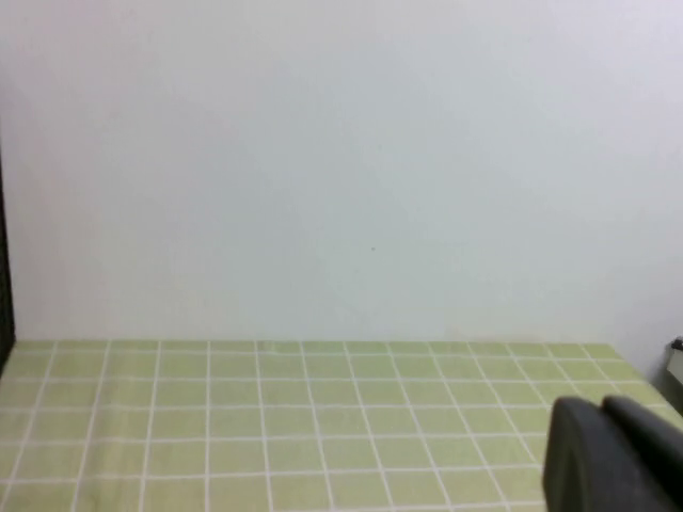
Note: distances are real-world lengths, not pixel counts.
* **Euclidean the spot at pixel <594, 473>–the spot at pixel <66, 429>:** 53 cm
* **depth at the spot at pixel <260, 408>:** 60 cm
* **3D distance between the spot at pixel <260, 408> and the spot at pixel <296, 241>:** 17 cm
* **measured depth of the spot at pixel <296, 241>:** 64 cm
* **depth order the spot at pixel <594, 473> vs the spot at pixel <223, 166> - farther:** the spot at pixel <223, 166>
